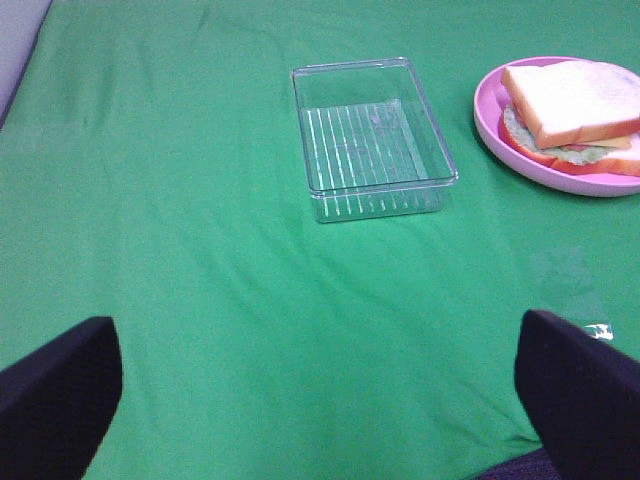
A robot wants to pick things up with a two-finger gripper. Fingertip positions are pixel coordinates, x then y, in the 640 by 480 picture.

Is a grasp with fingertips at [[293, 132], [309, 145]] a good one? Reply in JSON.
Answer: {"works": false, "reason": "finger_hits_object"}

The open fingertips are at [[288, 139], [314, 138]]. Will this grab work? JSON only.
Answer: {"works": true}

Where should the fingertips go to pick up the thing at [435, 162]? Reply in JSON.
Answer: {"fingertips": [[397, 126], [443, 123]]}

